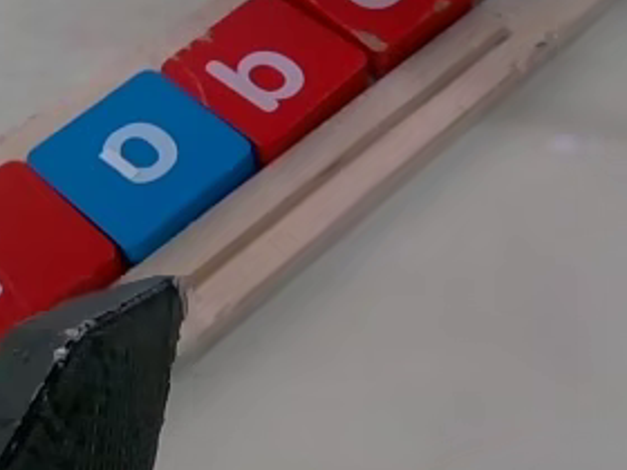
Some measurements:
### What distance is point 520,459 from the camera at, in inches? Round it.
6 in

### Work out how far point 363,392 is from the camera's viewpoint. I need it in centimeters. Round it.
15 cm

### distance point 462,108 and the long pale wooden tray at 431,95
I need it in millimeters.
7 mm

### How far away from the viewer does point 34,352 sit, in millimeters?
76 mm

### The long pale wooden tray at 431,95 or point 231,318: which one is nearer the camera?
point 231,318

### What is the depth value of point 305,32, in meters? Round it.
0.18 m

